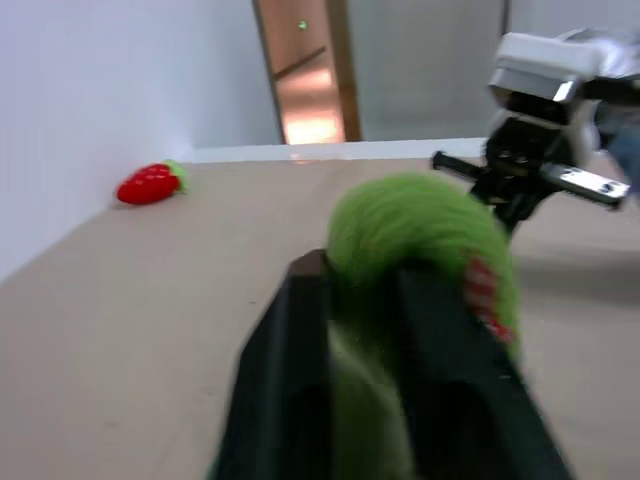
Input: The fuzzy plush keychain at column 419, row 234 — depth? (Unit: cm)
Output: It's roughly 7.8 cm from the lens.
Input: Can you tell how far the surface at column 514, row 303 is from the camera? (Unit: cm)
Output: 8.4 cm from the camera.
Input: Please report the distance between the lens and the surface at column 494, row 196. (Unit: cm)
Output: I'd estimate 24.3 cm.
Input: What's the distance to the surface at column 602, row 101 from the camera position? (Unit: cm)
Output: It's 19.3 cm away.
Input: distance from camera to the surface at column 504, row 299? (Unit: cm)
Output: Close to 8.1 cm.
